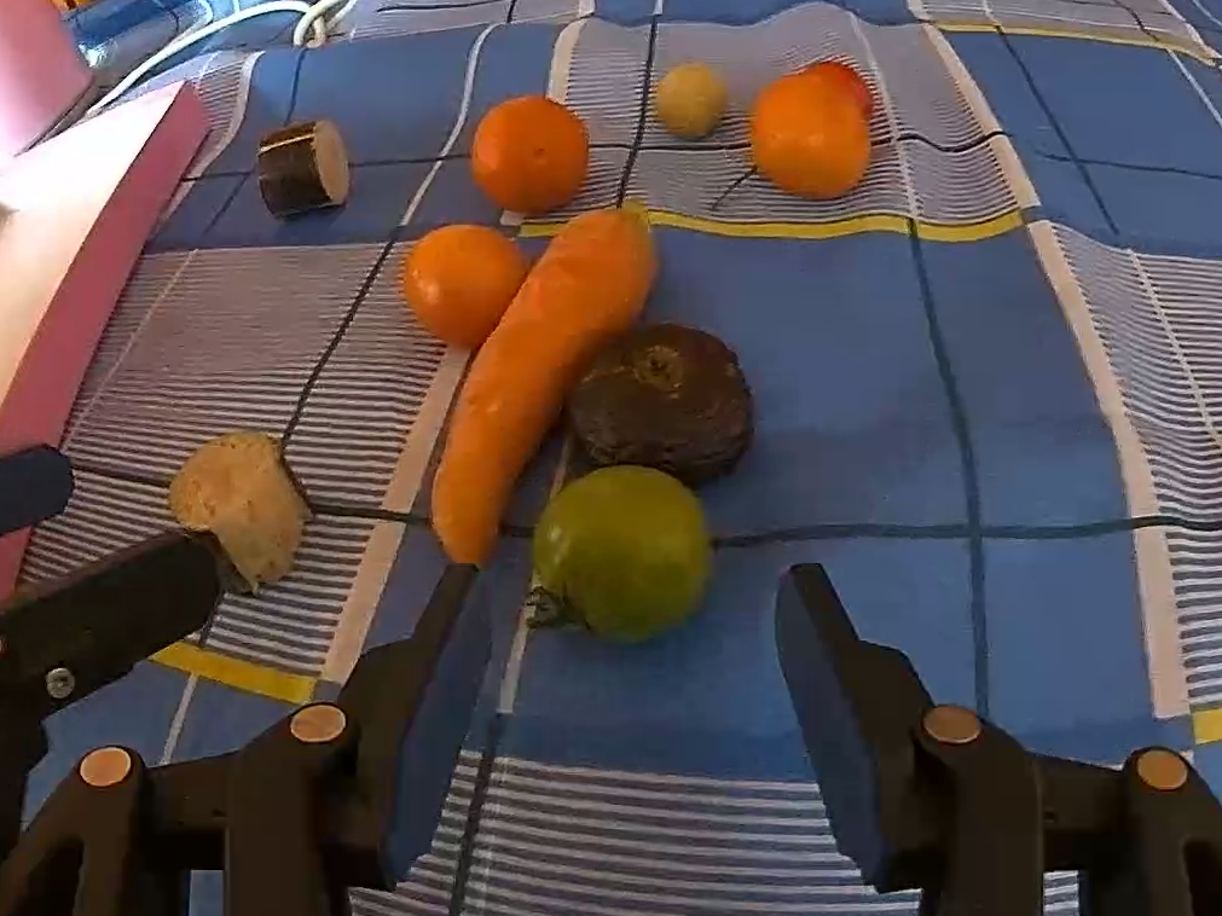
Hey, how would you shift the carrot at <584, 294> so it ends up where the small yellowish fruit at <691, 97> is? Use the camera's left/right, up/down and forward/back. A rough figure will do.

33 millimeters right, then 80 millimeters up, then 72 millimeters forward

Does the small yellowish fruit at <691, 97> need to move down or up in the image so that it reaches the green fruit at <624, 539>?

down

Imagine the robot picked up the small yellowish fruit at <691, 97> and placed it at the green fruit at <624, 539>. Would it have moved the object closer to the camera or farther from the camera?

closer

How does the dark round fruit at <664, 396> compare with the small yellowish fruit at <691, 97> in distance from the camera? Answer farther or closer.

closer

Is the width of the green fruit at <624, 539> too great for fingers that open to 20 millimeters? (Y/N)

Y

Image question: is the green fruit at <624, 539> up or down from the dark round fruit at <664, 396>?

down

